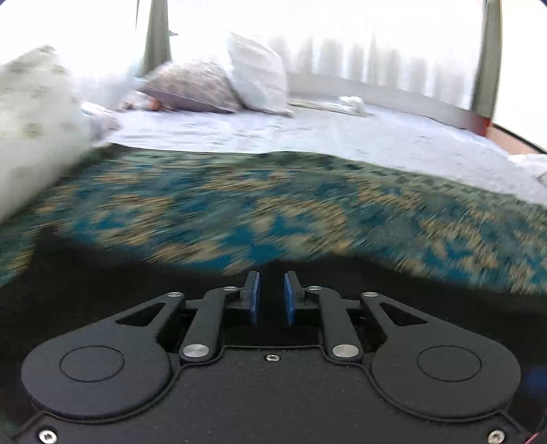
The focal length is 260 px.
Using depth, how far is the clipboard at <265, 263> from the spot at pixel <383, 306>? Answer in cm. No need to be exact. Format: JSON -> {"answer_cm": null}
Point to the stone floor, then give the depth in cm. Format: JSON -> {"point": null, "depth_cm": null}
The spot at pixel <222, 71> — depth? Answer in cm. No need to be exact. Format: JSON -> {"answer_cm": 88}
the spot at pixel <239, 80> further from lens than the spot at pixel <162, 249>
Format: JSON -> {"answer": true}
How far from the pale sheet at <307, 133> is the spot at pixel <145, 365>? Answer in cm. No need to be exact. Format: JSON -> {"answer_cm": 70}
